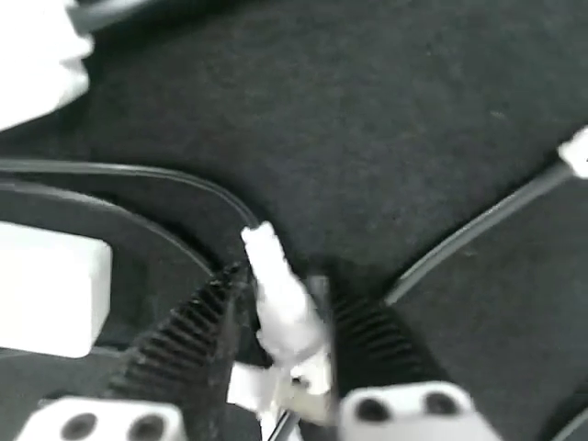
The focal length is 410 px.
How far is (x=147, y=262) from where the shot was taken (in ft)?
0.402

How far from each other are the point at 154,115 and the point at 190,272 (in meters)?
0.046

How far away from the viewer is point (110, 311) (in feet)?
0.434

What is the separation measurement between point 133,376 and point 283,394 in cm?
5.5

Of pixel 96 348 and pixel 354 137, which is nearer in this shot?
pixel 354 137

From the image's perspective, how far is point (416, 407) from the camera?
0.075m

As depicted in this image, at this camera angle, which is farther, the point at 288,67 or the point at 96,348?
the point at 96,348

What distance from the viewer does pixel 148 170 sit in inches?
4.24

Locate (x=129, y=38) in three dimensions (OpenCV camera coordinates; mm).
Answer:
(-39, -41, 94)

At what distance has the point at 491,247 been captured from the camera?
110 millimetres

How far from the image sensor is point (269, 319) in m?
0.120

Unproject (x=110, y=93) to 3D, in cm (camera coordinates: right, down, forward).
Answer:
(-4.6, -3.1, 10.0)

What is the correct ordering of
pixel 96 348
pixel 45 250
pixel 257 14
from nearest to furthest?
pixel 257 14, pixel 45 250, pixel 96 348

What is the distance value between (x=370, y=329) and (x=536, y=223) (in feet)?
0.166

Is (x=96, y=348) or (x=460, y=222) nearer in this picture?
(x=460, y=222)

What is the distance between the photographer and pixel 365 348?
9.3 cm

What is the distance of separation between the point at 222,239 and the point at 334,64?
55 mm

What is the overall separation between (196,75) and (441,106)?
5.7 centimetres

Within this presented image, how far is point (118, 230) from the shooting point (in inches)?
4.64

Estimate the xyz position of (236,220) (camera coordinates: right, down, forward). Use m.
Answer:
(-0.018, 0.000, 0.113)

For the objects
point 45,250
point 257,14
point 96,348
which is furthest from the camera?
point 96,348

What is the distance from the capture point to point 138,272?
125mm
